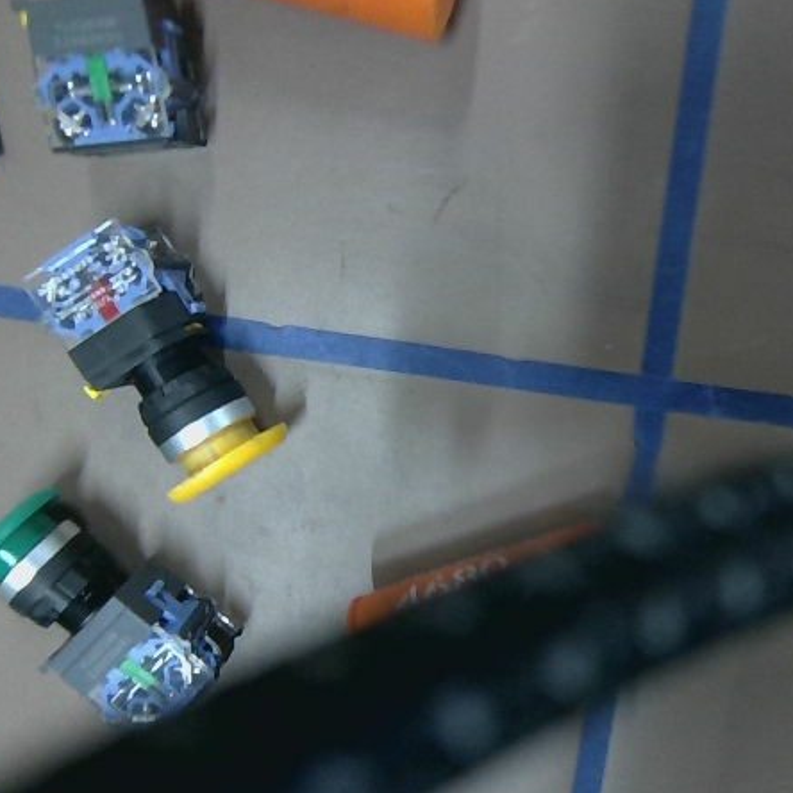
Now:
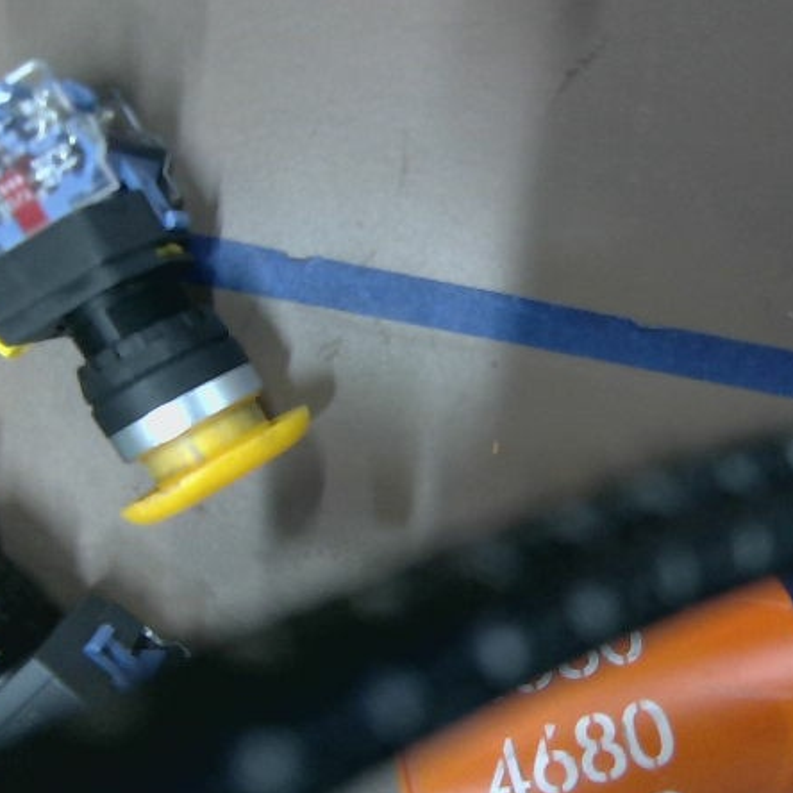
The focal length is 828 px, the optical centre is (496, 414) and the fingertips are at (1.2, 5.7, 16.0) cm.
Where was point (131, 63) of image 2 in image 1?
[167, 209]
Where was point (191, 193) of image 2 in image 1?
[208, 288]
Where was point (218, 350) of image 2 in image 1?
[226, 388]
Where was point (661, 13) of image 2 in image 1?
[501, 156]
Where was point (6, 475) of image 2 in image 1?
[90, 482]
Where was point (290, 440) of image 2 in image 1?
[273, 443]
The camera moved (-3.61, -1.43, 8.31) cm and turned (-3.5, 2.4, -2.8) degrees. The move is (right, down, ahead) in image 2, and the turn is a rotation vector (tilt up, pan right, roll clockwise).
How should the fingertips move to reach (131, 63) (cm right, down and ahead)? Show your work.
Same point in image 1: (167, 209)
Lens distortion: small
Corrected for the turn = (167, 209) rotated by (3.5, -2.4, 2.8) degrees = (132, 133)
Shift in y = 133 - 63 = 70 px
Pixels from centre = 133 - 414 = -281 px
Depth = (focal length * move down - pixels from centre * move ahead) / shift = (828 * (-1.43) - (-281) * 8.31) / 70 = (-1184.04 - (-2335.11)) / 70 = 1151.07 / 70 = 16.4 cm
Right of the camera = (x - centre x) * depth / focal length = (131 - 496) * 16.4 / 828 = -7.2 cm
Down from the camera = (y - centre y) * depth / focal length = (63 - 414) * 16.4 / 828 = -7.0 cm
Offset = (right, down, depth) - fingertips = (-7.2, -7.0, 16.4) - (1.2, 5.7, 16.0) = (-8.4, -12.7, 0.4) cm
Between the fingers? no
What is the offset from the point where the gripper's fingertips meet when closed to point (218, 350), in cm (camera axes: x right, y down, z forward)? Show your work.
Same point in image 1: (226, 388)
Lens distortion: small
Corrected for the turn = (226, 388) rotated by (3.5, -2.4, 2.8) degrees = (189, 322)
Shift in x = 189 - 218 = -29 px
Pixels from centre = 189 - 496 = -307 px
Depth = (focal length * move right - pixels from centre * move ahead) / shift = (828 * (-3.61) - (-307) * 8.31) / (-29) = (-2989.08 - (-2551.17)) / (-29) = -437.91 / (-29) = 15.1 cm
Right of the camera = (x - centre x) * depth / focal length = (218 - 496) * 15.1 / 828 = -5.1 cm
Down from the camera = (y - centre y) * depth / focal length = (350 - 414) * 15.1 / 828 = -1.2 cm
Offset = (right, down, depth) - fingertips = (-5.1, -1.2, 15.1) - (1.2, 5.7, 16.0) = (-6.3, -6.9, -0.9) cm
Between the fingers? no
